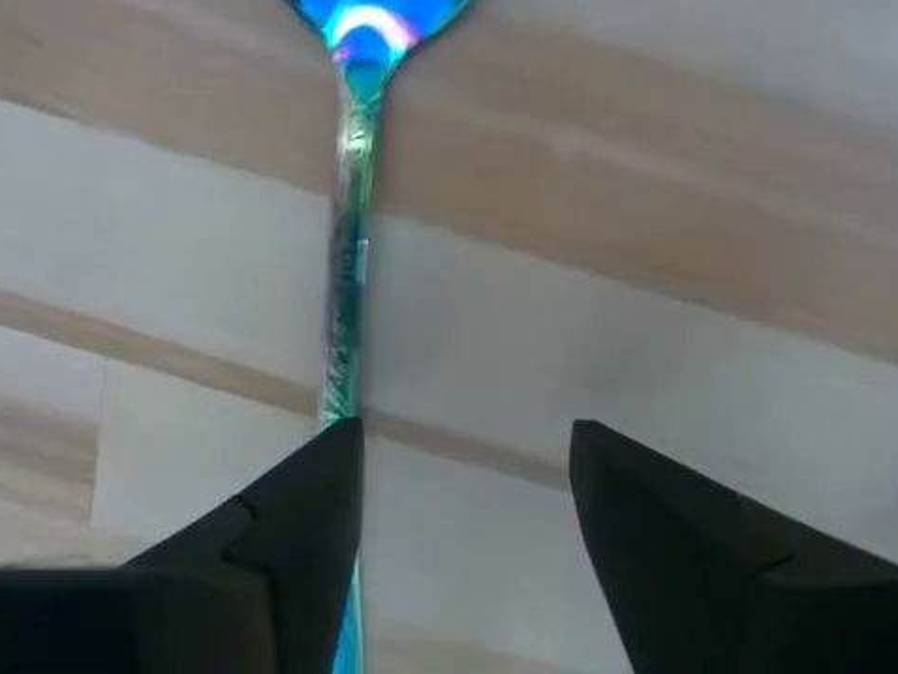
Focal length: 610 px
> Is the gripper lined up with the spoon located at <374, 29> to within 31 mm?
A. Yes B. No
B.
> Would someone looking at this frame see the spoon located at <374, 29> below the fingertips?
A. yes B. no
B.
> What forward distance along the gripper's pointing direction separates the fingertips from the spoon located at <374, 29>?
0.009 m.
